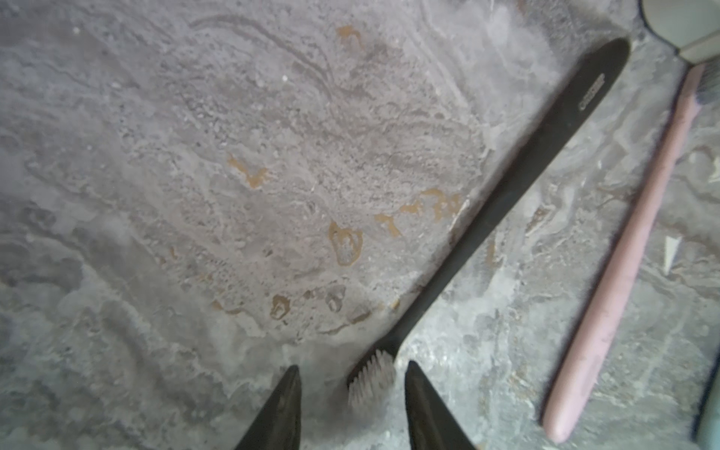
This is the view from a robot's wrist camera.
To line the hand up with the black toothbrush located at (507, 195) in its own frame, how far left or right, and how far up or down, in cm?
6.5 to the right, then 5.2 up
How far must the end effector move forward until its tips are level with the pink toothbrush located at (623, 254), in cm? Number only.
3.7
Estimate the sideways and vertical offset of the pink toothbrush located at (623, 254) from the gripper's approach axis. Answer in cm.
12.5 to the right, then 2.6 up
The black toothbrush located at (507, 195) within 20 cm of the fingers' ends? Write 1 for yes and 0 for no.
1
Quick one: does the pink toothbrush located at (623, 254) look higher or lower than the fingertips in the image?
higher
